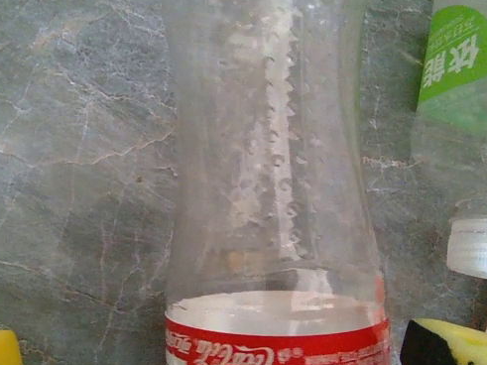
Operator check: the white cap left or right of TCP?
Right
Approach-axis distance from fingertips to the white cap, please.
About 4.2 cm
